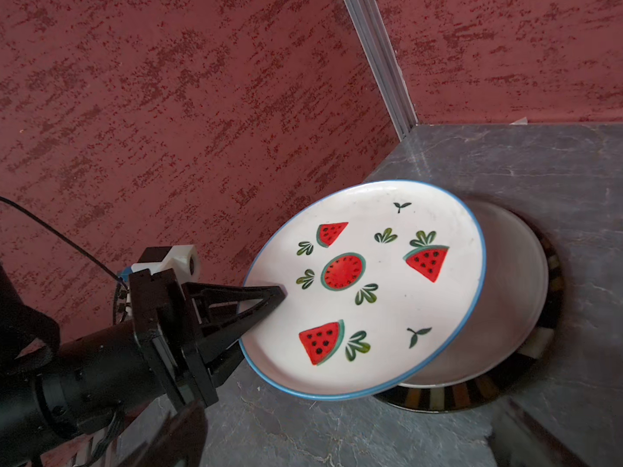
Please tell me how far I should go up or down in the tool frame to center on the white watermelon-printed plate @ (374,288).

down: 0.038 m

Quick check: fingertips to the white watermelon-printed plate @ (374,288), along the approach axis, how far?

approximately 0.133 m

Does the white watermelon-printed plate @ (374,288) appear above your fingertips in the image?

yes

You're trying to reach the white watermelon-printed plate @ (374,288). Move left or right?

right

